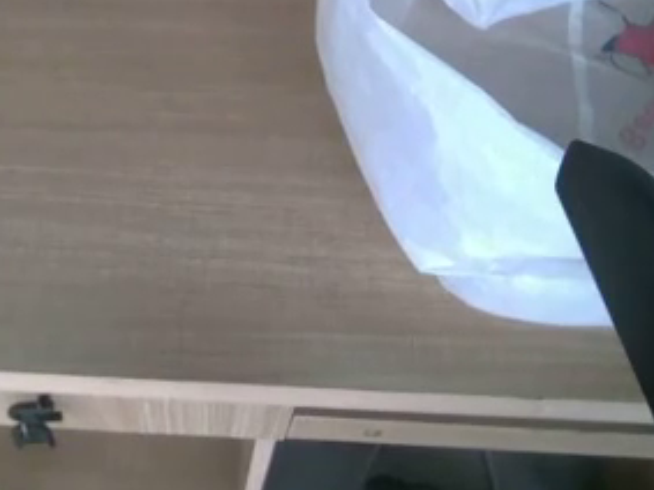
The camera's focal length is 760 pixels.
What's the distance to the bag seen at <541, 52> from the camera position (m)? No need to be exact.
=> Roughly 0.55 m.
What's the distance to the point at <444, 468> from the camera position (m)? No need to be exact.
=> Roughly 1.11 m.
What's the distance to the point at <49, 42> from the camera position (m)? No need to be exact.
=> Roughly 0.49 m.
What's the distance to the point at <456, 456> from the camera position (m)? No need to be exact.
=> Roughly 1.12 m.
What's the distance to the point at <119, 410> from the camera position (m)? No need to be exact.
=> Roughly 0.47 m.
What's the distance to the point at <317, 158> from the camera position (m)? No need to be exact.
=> Roughly 0.48 m.
